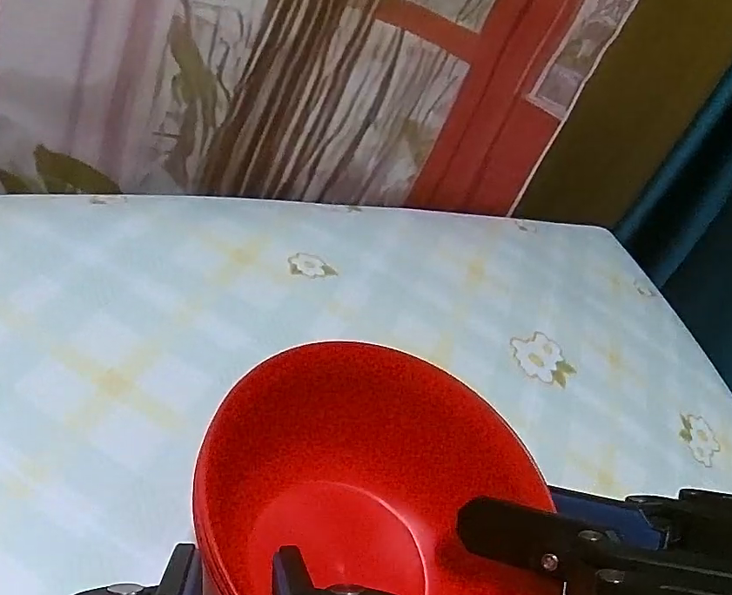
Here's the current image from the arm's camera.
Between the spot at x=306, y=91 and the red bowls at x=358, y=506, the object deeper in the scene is the spot at x=306, y=91.
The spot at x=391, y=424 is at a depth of 0.219 metres.
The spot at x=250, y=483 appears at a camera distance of 0.195 metres.
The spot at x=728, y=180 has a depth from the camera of 0.617 metres.
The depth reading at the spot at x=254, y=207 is 0.369 metres.
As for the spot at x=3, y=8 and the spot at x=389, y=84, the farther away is the spot at x=389, y=84.
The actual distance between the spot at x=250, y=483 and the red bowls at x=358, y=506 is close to 0.042 metres.
